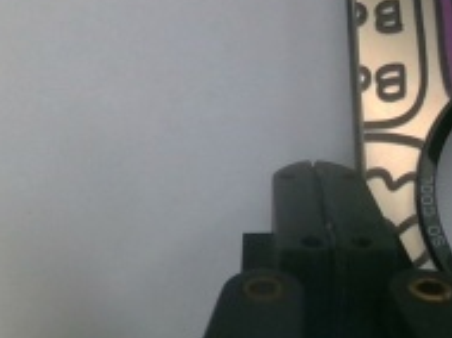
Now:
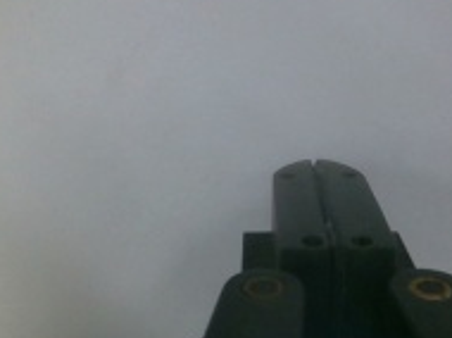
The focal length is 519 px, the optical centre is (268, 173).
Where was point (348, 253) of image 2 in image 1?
on the gripper
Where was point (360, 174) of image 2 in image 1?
moved
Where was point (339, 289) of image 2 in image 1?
on the gripper
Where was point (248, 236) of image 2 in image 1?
on the gripper
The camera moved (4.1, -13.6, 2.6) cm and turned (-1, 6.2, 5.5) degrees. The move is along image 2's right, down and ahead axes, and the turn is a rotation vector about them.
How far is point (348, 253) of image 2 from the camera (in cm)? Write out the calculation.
In image 1: it moves with the camera, so can't triangulate
Estimated depth ≈ 7.4 cm
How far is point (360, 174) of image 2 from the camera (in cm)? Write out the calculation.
In image 1: it moved, so can't triangulate
Estimated depth ≈ 10.1 cm
